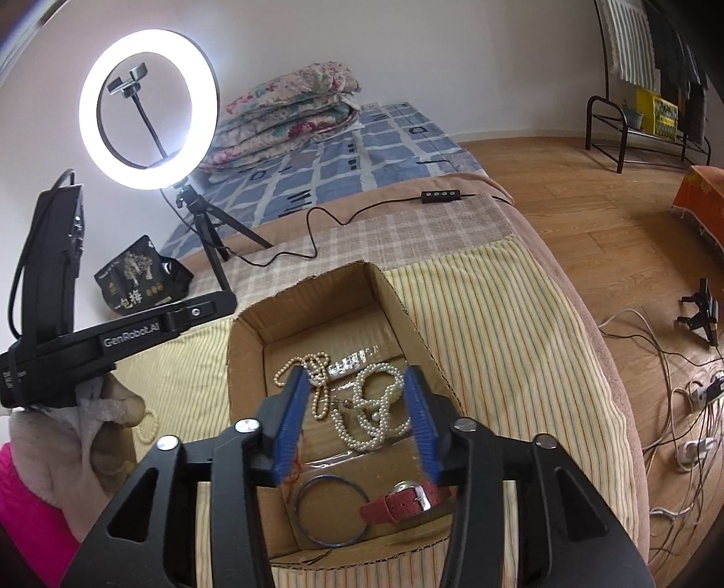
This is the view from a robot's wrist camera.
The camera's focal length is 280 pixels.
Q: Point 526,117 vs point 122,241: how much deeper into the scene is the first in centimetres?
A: 54.3 centimetres.
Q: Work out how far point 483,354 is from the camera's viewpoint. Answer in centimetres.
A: 24.6 centimetres.
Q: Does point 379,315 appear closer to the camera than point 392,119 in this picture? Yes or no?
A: Yes.
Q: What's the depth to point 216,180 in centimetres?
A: 101.5 centimetres.
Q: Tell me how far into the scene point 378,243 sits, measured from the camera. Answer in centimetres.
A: 40.4 centimetres.
